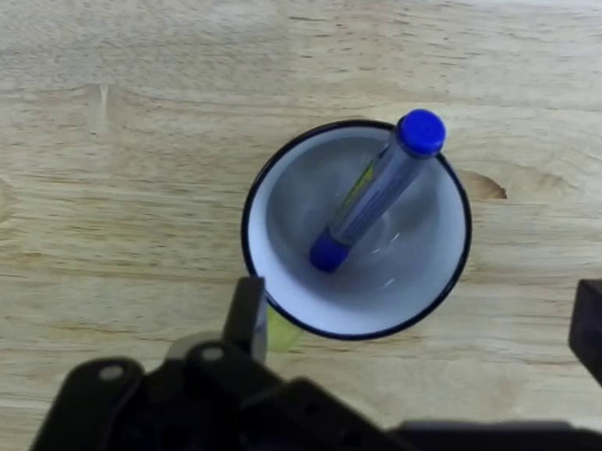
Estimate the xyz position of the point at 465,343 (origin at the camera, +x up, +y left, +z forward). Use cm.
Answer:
(-7.2, -10.0, 34.5)

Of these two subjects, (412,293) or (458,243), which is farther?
(412,293)

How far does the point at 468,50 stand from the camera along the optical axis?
0.988 feet

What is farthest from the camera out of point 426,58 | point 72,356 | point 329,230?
point 72,356

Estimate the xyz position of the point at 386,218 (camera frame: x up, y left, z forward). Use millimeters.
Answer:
(4, -47, 311)

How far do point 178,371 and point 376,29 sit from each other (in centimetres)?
23.5

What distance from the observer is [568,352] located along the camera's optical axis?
1.131ft

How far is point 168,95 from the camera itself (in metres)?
0.311

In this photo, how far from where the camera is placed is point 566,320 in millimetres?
339

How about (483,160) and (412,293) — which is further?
(483,160)

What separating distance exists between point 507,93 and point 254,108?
13.7 cm

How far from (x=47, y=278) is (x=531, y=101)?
11.51 inches

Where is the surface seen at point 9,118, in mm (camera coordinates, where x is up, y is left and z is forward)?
(58, 158, 316)

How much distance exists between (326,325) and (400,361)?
117mm

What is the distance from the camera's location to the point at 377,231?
1.025 feet

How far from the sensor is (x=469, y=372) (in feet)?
1.146

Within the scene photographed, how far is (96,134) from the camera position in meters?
0.317

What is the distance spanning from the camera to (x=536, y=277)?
0.333 metres

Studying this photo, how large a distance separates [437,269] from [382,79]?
112mm

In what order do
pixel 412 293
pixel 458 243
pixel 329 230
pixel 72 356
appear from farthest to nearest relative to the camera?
pixel 72 356
pixel 329 230
pixel 412 293
pixel 458 243

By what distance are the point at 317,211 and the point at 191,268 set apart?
0.276ft

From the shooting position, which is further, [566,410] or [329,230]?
[566,410]

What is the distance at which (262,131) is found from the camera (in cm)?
31.4
